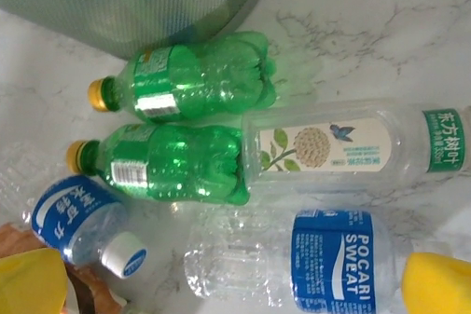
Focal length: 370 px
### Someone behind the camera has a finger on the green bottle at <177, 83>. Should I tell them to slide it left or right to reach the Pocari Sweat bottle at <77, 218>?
left

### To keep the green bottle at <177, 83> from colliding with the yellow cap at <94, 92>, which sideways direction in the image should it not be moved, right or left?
left

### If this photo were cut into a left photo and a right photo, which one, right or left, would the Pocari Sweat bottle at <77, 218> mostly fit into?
left

